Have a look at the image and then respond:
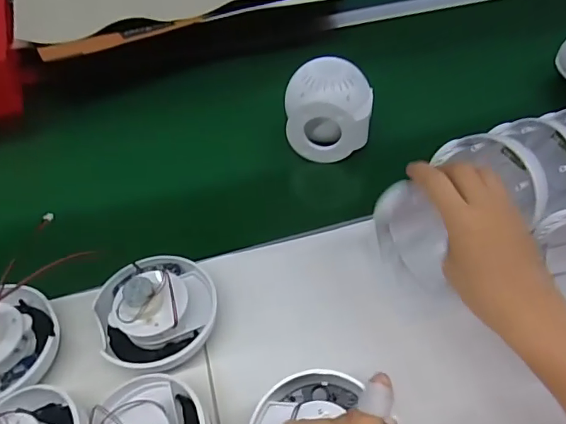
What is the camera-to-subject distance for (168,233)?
2.835ft

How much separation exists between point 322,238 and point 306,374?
0.149 metres

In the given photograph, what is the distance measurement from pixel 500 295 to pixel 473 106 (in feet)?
1.557

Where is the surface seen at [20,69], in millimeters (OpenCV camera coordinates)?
(-385, -209, 741)

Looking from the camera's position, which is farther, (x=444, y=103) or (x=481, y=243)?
(x=444, y=103)

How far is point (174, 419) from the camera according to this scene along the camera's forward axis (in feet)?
1.230

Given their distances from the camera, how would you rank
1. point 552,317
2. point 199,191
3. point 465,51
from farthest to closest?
point 199,191
point 465,51
point 552,317

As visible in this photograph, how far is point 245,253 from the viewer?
0.488 m

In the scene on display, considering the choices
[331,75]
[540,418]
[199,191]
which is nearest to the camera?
[540,418]

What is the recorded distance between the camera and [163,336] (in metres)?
0.433

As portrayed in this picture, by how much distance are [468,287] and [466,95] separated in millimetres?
476

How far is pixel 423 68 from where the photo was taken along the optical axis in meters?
0.783

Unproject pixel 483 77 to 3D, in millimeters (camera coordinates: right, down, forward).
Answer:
(305, -205, 729)

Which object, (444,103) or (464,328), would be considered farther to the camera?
(444,103)

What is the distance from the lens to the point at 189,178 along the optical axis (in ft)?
2.861

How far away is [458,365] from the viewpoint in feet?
1.403

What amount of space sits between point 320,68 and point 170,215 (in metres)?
0.412

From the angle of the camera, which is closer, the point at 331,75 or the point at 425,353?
the point at 425,353

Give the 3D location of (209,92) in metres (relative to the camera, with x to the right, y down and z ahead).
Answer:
(-0.127, -0.207, 0.853)

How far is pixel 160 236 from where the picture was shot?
860mm

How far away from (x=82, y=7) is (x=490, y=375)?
758mm

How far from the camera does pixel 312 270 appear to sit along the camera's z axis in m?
0.490

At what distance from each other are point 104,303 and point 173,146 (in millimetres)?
453
